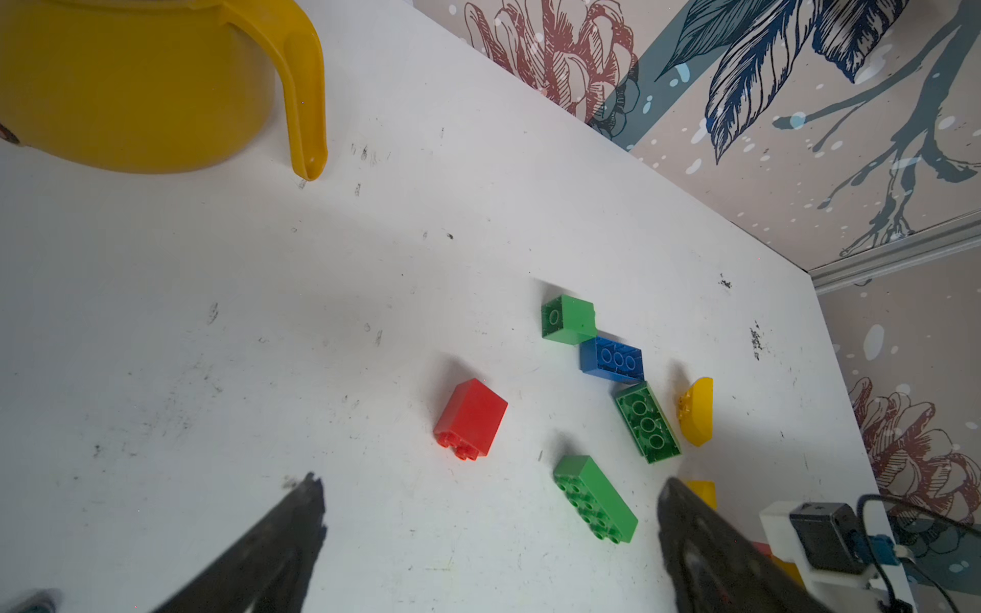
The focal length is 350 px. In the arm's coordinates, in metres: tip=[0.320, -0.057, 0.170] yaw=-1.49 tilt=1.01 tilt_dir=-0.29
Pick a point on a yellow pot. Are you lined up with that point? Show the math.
Yellow pot: at (138, 86)
Where the gripper would land if it went straight down: (366, 482)
Gap right in the image ≈ -0.144 m
Gap up in the image ≈ 0.157 m
Image right, in the arm's axes = (cos(yaw), sin(yaw)) = (cos(-1.49), sin(-1.49)) = (0.081, -0.997)
Image up, in the arm's axes = (-sin(yaw), cos(yaw)) = (0.997, 0.081)
Move = gap right × image right + gap up × image up = -0.144 × (0.081, -0.997) + 0.157 × (0.997, 0.081) = (0.145, 0.156) m
New position = tip + move = (0.320, -0.057) + (0.145, 0.156) = (0.465, 0.099) m
Length of the move = √(0.145² + 0.156²) = 0.213 m
Lined up (within 0.02 m)? 0.213 ≥ 0.02, so no
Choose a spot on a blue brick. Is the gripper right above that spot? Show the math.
Blue brick: at (611, 360)
Where the gripper would land if it went straight down: (366, 482)
Gap right in the image ≈ 0.207 m
Gap up in the image ≈ 0.096 m
Image right, in the arm's axes = (cos(yaw), sin(yaw)) = (cos(-1.49), sin(-1.49)) = (0.081, -0.997)
Image up, in the arm's axes = (-sin(yaw), cos(yaw)) = (0.997, 0.081)
Move = gap right × image right + gap up × image up = 0.207 × (0.081, -0.997) + 0.096 × (0.997, 0.081) = (0.112, -0.199) m
New position = tip + move = (0.320, -0.057) + (0.112, -0.199) = (0.432, -0.256) m
Length of the move = √(0.112² + (-0.199)²) = 0.228 m
Lined up (within 0.02 m)? 0.228 ≥ 0.02, so no
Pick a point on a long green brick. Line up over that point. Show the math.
Long green brick: at (604, 512)
Where the gripper would land if it went straight down: (366, 482)
Gap right in the image ≈ 0.172 m
Gap up in the image ≈ -0.020 m
Image right, in the arm's axes = (cos(yaw), sin(yaw)) = (cos(-1.49), sin(-1.49)) = (0.081, -0.997)
Image up, in the arm's axes = (-sin(yaw), cos(yaw)) = (0.997, 0.081)
Move = gap right × image right + gap up × image up = 0.172 × (0.081, -0.997) + (-0.020) × (0.997, 0.081) = (-0.006, -0.173) m
New position = tip + move = (0.320, -0.057) + (-0.006, -0.173) = (0.314, -0.230) m
Length of the move = √((-0.006)² + (-0.173)²) = 0.173 m
Lined up before moving (within 0.02 m)? 0.173 ≥ 0.02, so no
